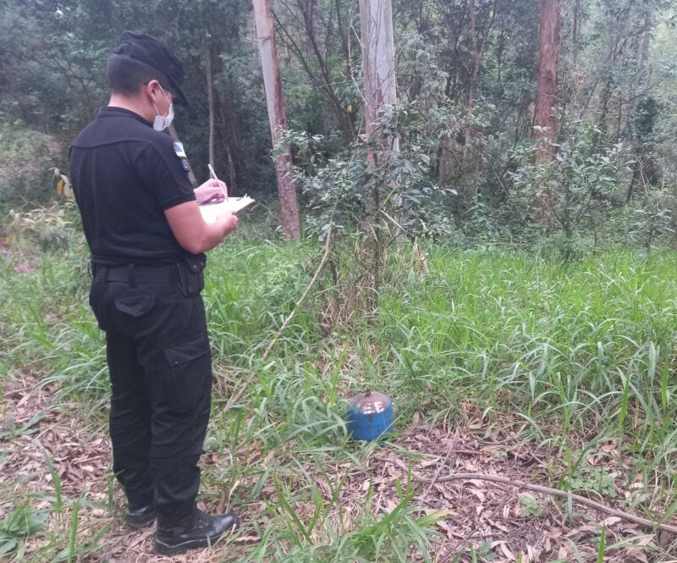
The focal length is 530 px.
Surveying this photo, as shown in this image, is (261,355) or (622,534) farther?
(261,355)

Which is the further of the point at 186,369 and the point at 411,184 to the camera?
the point at 411,184

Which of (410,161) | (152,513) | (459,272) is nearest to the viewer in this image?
(152,513)

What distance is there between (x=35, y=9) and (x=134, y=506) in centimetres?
1161

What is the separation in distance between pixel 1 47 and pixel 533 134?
1133cm

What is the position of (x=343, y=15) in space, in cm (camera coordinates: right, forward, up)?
(10, 1109, 555)

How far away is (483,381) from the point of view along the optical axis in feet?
9.35

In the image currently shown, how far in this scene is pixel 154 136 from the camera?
1804mm

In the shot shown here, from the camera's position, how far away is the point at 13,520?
6.97 feet

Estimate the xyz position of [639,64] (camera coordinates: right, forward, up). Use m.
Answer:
(6.32, 11.16, 4.55)

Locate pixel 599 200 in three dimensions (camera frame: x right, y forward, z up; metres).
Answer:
(3.04, 6.19, 0.95)

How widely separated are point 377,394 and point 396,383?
31cm

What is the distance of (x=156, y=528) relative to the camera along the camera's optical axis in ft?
6.89

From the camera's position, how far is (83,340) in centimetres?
344

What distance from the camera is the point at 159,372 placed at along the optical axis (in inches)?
75.5

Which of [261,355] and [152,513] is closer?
[152,513]

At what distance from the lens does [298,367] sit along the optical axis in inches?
123

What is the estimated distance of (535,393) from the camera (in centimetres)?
273

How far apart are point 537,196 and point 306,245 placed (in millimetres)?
3043

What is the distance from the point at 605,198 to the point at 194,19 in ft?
26.7

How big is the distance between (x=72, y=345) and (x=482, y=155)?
913 cm

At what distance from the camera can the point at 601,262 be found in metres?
5.00

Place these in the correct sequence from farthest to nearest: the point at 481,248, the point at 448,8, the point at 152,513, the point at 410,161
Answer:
the point at 448,8
the point at 481,248
the point at 410,161
the point at 152,513
